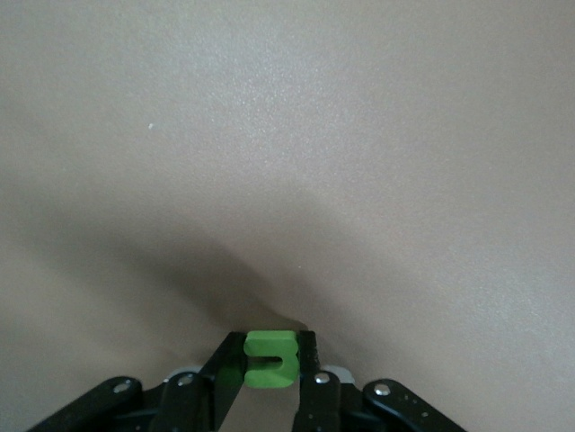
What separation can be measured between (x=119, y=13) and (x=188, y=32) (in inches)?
1.05

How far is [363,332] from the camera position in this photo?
0.519 feet

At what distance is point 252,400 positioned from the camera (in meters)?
0.157

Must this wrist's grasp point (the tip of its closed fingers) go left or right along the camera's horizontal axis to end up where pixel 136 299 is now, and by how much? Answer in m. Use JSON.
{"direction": "left", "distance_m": 0.055}

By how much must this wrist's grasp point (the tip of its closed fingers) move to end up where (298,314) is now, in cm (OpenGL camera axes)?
(1.4, 2.0, 1.0)

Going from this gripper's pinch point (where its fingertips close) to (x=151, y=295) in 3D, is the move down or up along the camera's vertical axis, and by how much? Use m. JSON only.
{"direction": "up", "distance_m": 0.030}

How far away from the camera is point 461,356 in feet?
0.538

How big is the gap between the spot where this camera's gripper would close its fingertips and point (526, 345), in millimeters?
124

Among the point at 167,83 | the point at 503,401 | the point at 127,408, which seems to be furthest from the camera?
the point at 503,401

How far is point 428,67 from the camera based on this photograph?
14.7 cm

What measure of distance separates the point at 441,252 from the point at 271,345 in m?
0.086

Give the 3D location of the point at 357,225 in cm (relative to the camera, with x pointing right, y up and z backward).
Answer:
(2.9, -0.2, -15.2)

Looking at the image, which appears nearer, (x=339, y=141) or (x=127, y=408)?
(x=127, y=408)

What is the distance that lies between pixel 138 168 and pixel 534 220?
0.579 ft

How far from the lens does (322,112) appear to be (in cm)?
14.5

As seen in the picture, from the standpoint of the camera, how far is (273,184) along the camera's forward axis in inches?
5.79

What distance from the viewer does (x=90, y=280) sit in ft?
0.475

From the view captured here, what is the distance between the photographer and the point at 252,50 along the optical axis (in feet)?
0.460

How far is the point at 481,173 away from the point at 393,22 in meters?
0.075

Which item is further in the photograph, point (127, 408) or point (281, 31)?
point (281, 31)

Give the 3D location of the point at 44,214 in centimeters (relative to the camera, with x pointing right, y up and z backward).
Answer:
(-10.0, 0.2, -14.0)

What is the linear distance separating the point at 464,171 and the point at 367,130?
0.048 m

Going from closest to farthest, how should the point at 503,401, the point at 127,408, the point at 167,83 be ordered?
the point at 127,408, the point at 167,83, the point at 503,401

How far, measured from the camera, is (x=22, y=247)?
0.141 meters

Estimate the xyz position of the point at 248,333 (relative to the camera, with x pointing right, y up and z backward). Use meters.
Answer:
(-0.018, -0.049, -0.151)

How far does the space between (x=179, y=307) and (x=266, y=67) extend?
4.20 inches
